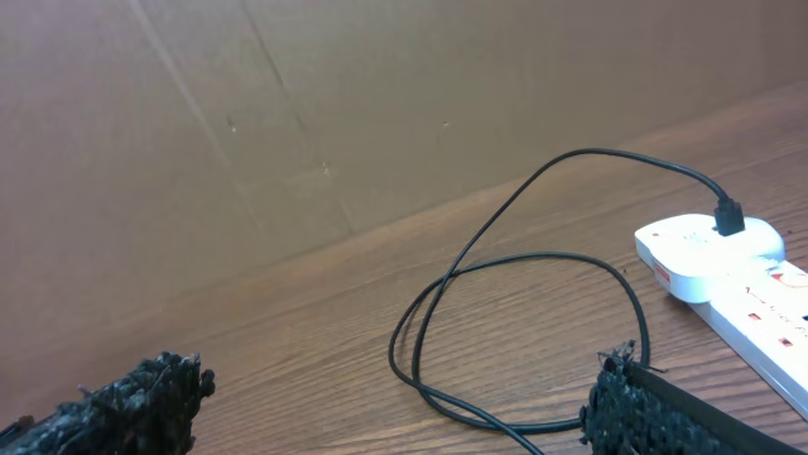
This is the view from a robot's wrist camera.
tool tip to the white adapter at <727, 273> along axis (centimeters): 15.0
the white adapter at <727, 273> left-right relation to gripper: right
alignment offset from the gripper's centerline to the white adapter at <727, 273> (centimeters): right 20.5; down 6.3
